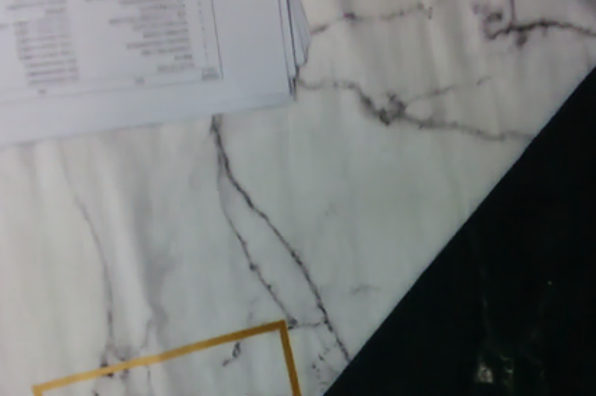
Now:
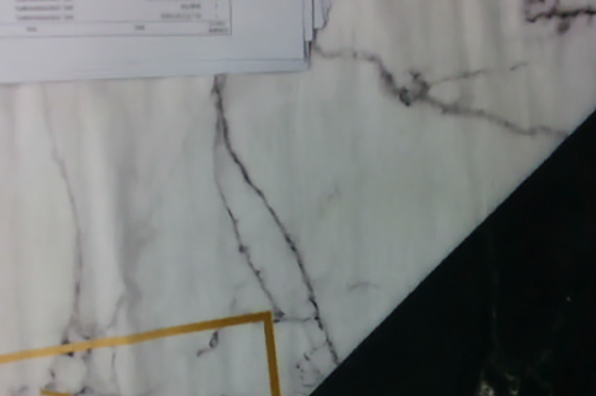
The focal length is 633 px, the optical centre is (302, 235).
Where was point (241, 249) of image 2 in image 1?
[251, 267]
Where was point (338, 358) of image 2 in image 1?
[348, 356]
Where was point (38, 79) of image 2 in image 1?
[55, 135]
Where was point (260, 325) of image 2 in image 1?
[276, 333]
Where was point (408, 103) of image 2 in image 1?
[387, 122]
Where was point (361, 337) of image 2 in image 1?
[367, 335]
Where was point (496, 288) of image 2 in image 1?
[483, 280]
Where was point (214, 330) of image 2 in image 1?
[235, 342]
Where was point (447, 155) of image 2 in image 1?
[428, 165]
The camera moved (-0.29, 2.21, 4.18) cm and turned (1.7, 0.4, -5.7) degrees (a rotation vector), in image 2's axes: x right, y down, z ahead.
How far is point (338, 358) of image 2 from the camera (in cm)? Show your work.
Same point in image 1: (348, 356)
Lens distortion: small
Without the rotation = (348, 356) rotated by (-1.7, -0.4, 5.7) degrees = (331, 379)
Disparity in y = 379 - 358 = 21 px
Pixels from centre = 379 - 235 = 144 px
Depth = (focal length × move down - pixels from centre × move ahead) / disparity = (633 × 2.21 - 144 × 4.18) / 21 = (1398.93 - 601.92) / 21 = 797.01 / 21 = 38.0 cm
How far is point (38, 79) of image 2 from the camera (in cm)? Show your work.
Same point in image 1: (55, 135)
Lens distortion: small
Without the rotation = (55, 135) rotated by (-1.7, -0.4, 5.7) degrees = (61, 130)
Disparity in y = 130 - 79 = 51 px
Pixels from centre = 130 - 235 = -105 px
Depth = (focal length × move down - pixels from centre × move ahead) / disparity = (633 × 2.21 - (-105) × 4.18) / 51 = (1398.93 - (-438.9)) / 51 = 1837.83 / 51 = 36.0 cm
